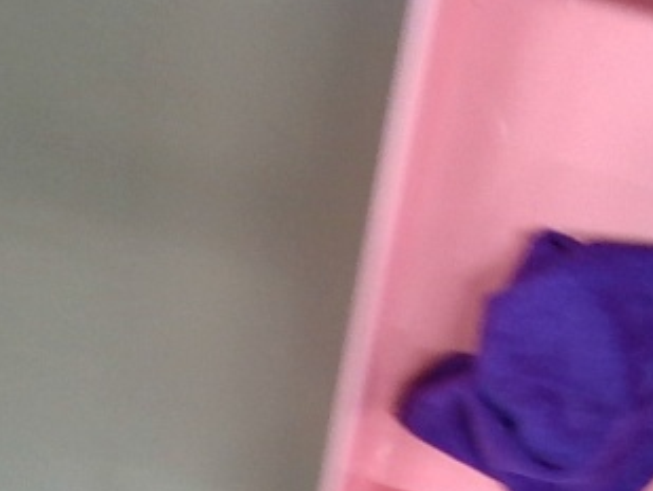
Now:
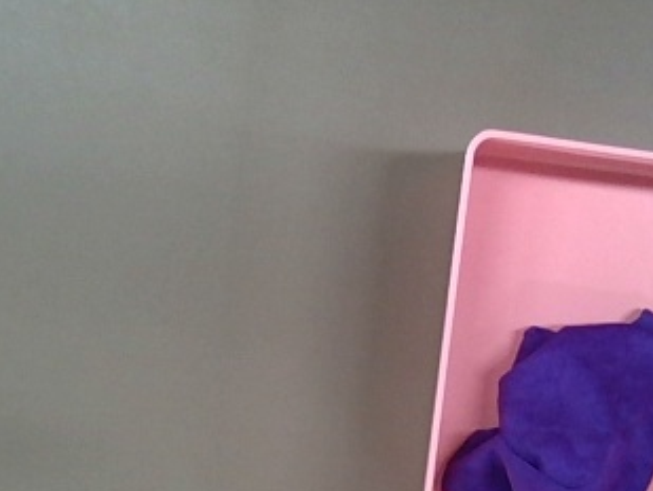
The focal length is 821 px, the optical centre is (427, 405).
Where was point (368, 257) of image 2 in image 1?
[322, 94]
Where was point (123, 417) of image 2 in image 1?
[6, 263]
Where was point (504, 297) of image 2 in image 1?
[512, 179]
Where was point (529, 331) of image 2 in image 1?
[538, 237]
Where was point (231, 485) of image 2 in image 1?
[141, 364]
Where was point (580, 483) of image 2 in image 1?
[566, 460]
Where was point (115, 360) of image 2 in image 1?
out of view
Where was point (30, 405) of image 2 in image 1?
out of view
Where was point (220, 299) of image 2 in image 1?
[117, 127]
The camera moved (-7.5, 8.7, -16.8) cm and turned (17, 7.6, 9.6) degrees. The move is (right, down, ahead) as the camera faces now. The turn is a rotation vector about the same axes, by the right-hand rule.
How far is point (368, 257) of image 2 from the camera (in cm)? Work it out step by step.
Match in image 1: (322, 94)
Lens distortion: small
With the camera's turn undone = (322, 94) rotated by (-17, -7.6, -9.6) degrees = (189, 375)
Disparity in x = 189 - 368 = -179 px
Pixels from centre = 189 - 427 = -238 px
Depth = (focal length · move right - pixels from centre · move ahead) / disparity = (821 · (-7.5) - (-238) · (-16.8)) / (-179) = (-6157.5 - 3998.4) / (-179) = -10155.9 / (-179) = 56.7 cm
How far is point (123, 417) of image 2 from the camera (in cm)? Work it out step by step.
Match in image 1: (6, 263)
Lens distortion: small
With the camera's turn undone = (6, 263) rotated by (-17, -7.6, -9.6) degrees = (-144, 595)
Disparity in x = -144 - 123 = -267 px
Pixels from centre = -144 - 427 = -571 px
Depth = (focal length · move right - pixels from centre · move ahead) / disparity = (821 · (-7.5) - (-571) · (-16.8)) / (-267) = (-6157.5 - 9592.8) / (-267) = -15750.3 / (-267) = 59.0 cm
